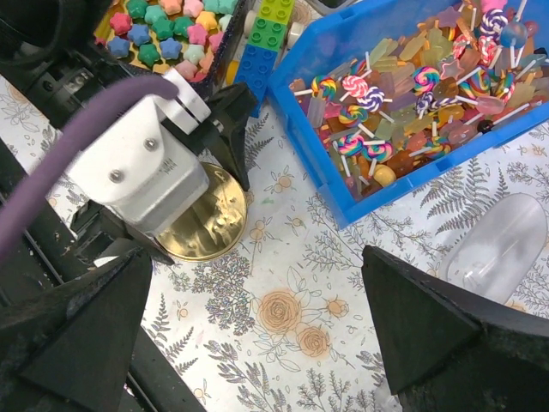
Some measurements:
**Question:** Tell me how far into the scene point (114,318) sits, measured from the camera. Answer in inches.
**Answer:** Roughly 4.3 inches.

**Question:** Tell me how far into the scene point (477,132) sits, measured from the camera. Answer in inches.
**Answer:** Roughly 12.8 inches.

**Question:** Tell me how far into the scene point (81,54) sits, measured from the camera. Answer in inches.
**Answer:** Roughly 7.8 inches.

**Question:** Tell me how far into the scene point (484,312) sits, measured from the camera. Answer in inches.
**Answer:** Roughly 3.2 inches.

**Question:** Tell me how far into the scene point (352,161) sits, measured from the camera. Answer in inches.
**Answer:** Roughly 13.4 inches.

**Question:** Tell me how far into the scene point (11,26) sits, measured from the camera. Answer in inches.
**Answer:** Roughly 6.7 inches.

